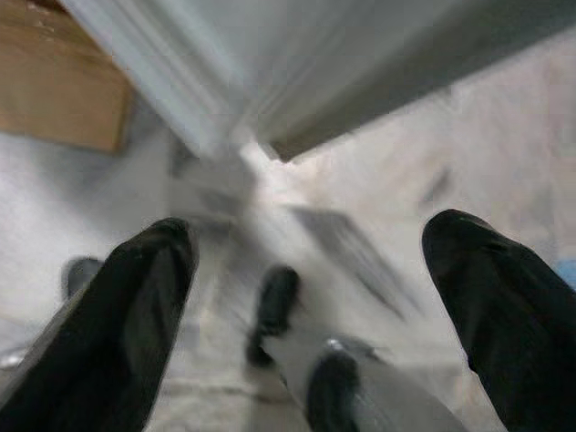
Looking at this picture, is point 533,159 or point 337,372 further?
point 533,159

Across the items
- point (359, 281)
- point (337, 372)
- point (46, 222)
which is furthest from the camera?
point (359, 281)

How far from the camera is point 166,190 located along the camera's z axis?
24.71 inches

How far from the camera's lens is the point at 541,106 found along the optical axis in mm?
841

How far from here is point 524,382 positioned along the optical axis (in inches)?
2.59

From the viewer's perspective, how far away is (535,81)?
83.4 cm

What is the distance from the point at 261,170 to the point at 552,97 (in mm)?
705

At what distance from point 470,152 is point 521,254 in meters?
0.823

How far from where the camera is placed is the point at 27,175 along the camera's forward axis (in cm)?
57.9

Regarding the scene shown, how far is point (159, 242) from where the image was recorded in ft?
0.257

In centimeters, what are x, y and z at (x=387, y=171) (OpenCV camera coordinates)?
(19.8, -8.7, 73.9)

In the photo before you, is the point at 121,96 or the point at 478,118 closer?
the point at 121,96

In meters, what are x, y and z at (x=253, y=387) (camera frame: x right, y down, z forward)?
(-0.062, 0.314, 0.676)

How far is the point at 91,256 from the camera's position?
603mm

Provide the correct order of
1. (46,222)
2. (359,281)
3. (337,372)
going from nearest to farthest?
(337,372) < (46,222) < (359,281)

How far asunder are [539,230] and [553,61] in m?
0.387

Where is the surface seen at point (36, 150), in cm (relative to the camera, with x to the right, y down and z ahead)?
(-39.4, -10.2, 58.0)

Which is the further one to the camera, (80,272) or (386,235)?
(386,235)

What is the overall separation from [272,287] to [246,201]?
6.28 inches

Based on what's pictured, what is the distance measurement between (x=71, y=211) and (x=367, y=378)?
51.6 cm

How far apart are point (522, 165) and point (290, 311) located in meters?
0.625

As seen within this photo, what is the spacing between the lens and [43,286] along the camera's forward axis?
587 mm

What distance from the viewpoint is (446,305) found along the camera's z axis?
0.299ft
